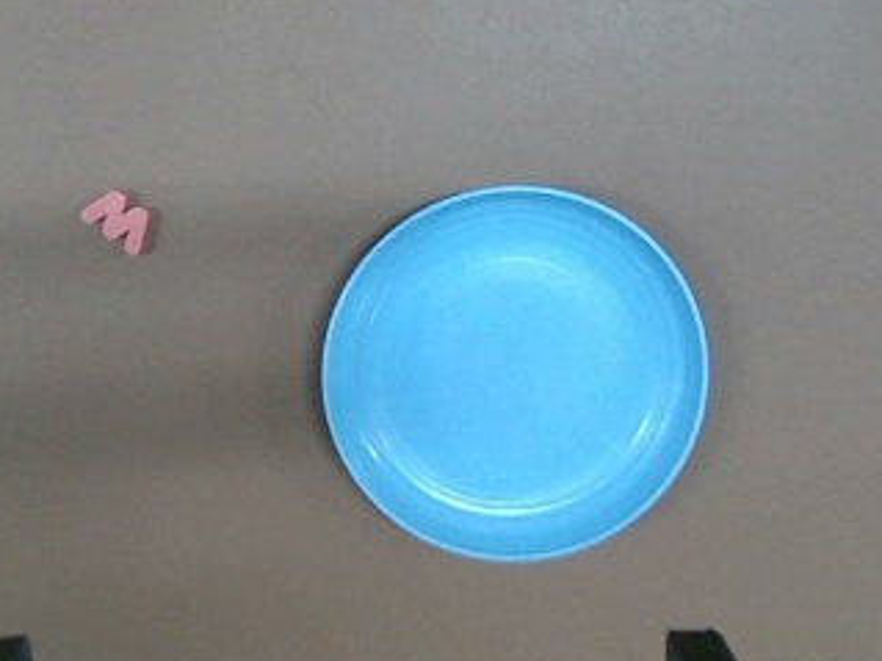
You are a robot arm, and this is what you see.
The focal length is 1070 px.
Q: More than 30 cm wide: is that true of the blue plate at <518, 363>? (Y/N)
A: N
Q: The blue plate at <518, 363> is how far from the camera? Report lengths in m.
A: Roughly 0.565 m from the viewpoint.
